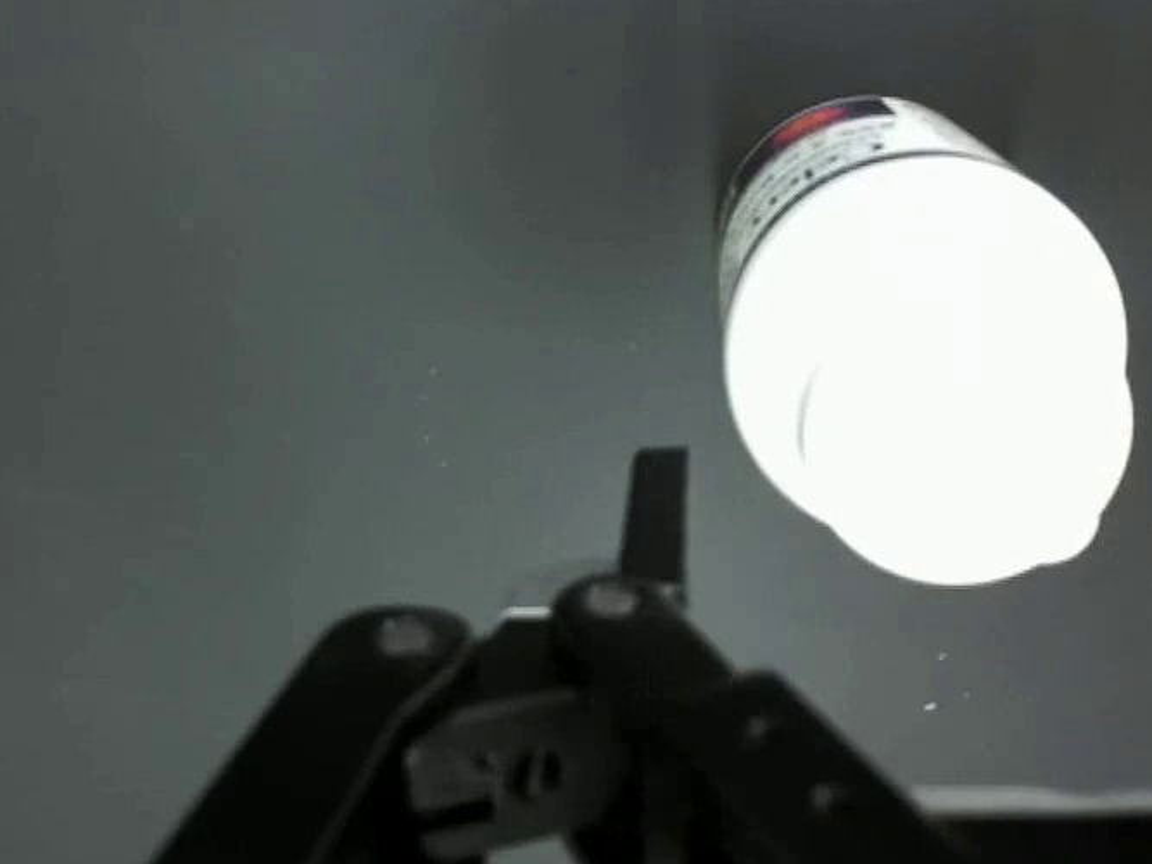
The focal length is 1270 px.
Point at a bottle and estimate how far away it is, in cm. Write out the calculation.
Location: (921, 320)
Edges: (723, 352), (1128, 330)
Size in the image = sqrt((1128 - 723)**2 + (352 - 330)**2) = 406 px
Actual size ~ 5.3 cm
Distance = focal length * actual size / size in the image = 1270 * 5.3 / 406 = 16.6 cm
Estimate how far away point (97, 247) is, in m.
0.243
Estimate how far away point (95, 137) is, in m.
0.236
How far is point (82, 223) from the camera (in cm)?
24.1
